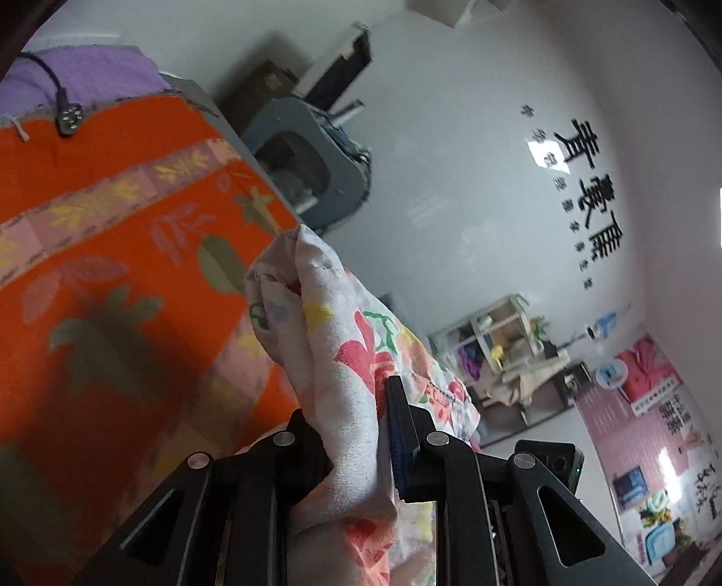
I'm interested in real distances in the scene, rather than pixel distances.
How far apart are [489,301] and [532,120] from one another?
96.2cm

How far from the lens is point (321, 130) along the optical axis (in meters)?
0.620

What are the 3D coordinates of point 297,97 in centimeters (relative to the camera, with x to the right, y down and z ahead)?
(-16.0, -49.6, 59.3)

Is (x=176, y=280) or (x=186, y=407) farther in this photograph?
(x=176, y=280)

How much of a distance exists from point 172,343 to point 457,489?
0.259m

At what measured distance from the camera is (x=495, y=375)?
4.513 ft

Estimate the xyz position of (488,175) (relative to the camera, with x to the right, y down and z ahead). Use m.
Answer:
(0.563, -0.529, 1.112)

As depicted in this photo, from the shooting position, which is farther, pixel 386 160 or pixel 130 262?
pixel 386 160

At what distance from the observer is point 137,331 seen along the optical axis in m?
0.193

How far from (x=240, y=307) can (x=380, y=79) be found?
3.705 feet

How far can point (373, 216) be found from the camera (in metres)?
1.256

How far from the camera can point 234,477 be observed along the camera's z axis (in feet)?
0.205

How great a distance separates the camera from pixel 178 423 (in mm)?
187

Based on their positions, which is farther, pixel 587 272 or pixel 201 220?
pixel 587 272

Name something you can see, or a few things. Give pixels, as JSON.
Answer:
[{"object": "purple cloth", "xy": [86, 76]}]

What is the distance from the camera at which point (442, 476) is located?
0.209 ft

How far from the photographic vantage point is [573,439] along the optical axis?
1237 millimetres

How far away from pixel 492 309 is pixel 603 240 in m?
0.802
